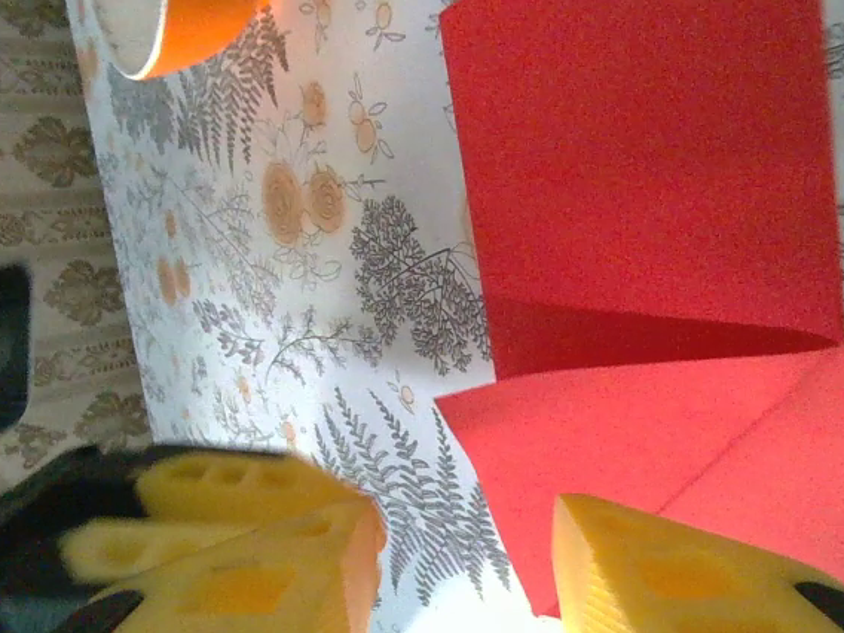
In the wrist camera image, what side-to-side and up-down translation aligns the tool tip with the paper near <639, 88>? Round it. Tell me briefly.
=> 4cm to the right and 6cm up should do it.
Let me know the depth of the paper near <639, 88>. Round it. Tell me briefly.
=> The depth is 14cm.
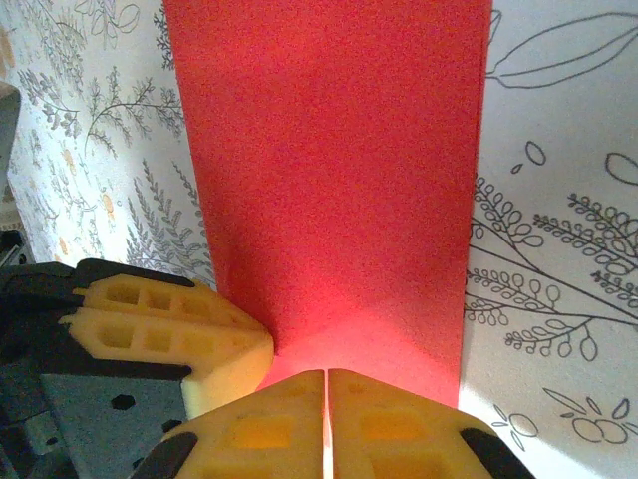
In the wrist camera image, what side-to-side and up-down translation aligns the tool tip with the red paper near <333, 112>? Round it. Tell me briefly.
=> 0cm to the right and 6cm up should do it.
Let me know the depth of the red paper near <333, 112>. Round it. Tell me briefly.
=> The depth is 9cm.
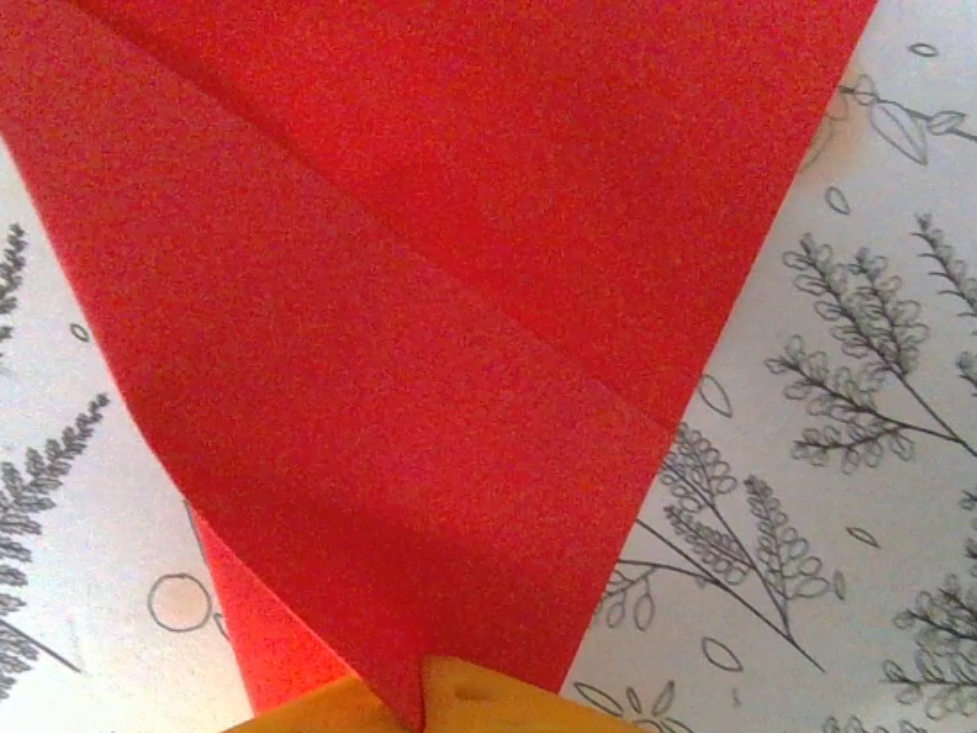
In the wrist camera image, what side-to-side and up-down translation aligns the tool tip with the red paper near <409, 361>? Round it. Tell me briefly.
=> 0cm to the left and 4cm up should do it.
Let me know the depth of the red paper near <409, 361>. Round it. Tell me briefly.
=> The depth is 10cm.
